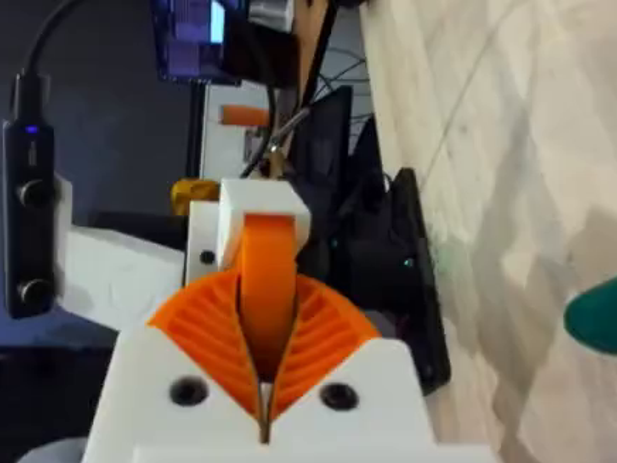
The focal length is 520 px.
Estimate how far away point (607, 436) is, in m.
0.225
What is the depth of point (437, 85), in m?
0.408
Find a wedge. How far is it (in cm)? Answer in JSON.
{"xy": [268, 289], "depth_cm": 14.9}
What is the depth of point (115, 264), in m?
0.295
